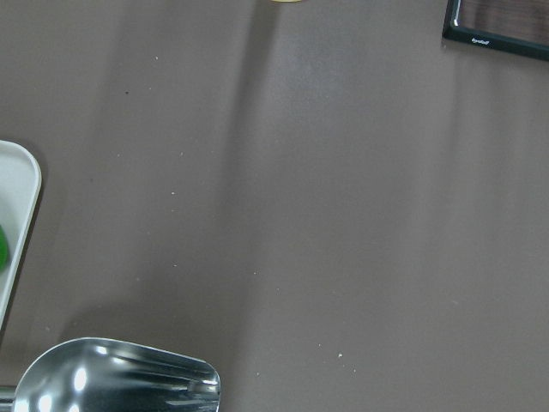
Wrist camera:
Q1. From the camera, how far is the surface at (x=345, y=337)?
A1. 34.0 cm

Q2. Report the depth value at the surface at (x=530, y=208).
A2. 35.7 cm

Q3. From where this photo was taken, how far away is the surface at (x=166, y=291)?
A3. 34.4 cm

